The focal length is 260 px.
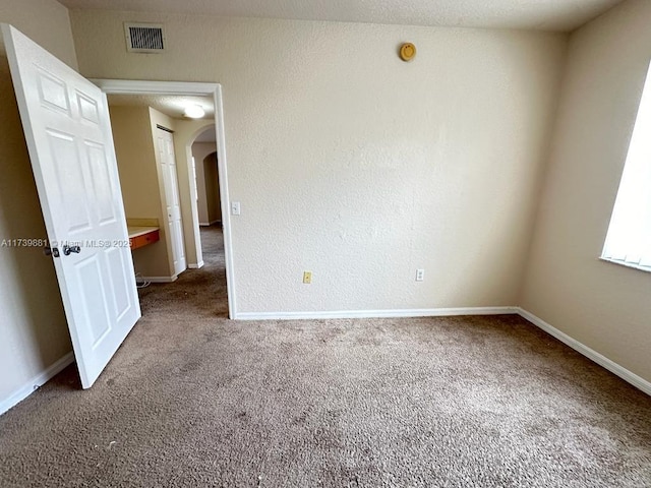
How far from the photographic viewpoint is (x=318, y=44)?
210 centimetres

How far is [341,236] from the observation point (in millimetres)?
2465

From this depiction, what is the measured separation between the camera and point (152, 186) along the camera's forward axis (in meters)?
3.27

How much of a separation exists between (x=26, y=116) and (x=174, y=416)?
1.76 metres

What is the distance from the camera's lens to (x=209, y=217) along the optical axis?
8445 millimetres

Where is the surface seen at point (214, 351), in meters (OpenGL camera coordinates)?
(-0.89, -0.86, -2.09)

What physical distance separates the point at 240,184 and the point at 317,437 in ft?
6.30

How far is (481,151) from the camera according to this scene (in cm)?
236

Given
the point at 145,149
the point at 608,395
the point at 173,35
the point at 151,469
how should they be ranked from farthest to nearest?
the point at 145,149 → the point at 173,35 → the point at 608,395 → the point at 151,469

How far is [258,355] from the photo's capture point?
2045 mm

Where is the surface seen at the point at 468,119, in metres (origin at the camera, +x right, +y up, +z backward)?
(1.25, 1.09, -2.29)

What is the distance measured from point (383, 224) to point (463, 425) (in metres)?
1.58

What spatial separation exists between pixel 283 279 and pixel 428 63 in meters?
2.26

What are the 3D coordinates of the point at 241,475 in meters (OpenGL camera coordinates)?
(-0.38, -1.05, -1.19)

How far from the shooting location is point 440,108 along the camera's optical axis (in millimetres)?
2262

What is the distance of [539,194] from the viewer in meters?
2.47

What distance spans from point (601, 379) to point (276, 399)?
223 cm

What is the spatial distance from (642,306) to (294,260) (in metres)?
2.52

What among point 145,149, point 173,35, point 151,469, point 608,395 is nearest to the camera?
point 151,469

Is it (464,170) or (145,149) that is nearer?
(464,170)

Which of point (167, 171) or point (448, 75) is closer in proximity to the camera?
point (448, 75)

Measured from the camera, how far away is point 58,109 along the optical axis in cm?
156

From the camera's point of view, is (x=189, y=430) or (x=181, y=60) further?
(x=181, y=60)
